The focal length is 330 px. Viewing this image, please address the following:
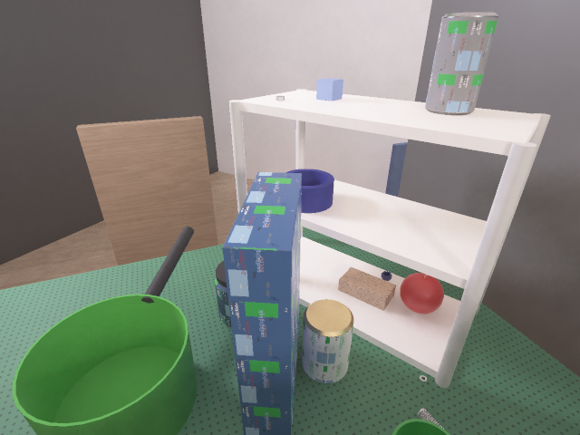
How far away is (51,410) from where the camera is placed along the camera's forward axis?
1.468 ft

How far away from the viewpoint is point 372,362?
0.54 metres

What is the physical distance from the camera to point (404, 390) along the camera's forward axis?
49.5 cm

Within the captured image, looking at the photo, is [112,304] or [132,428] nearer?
[132,428]

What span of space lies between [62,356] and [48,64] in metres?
2.44

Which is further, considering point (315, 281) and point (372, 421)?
point (315, 281)

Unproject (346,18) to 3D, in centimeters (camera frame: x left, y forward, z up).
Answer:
(-42.3, 244.2, 148.5)

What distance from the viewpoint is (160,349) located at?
0.56 metres

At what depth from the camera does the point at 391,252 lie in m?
0.48

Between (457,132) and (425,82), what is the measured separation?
565 mm

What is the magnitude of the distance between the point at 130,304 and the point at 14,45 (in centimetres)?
237.8

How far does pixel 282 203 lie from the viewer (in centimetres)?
36.7

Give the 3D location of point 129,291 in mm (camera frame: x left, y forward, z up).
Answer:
(339, 689, -156)

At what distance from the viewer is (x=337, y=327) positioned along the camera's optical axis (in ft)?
1.51

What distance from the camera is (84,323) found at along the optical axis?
19.38 inches

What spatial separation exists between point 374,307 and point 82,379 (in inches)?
19.84

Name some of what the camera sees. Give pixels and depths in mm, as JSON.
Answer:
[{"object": "can", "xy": [326, 340], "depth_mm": 455}, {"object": "cube", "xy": [329, 89], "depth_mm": 554}, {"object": "box", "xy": [367, 288], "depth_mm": 632}]

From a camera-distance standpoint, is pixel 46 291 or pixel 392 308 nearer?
pixel 392 308
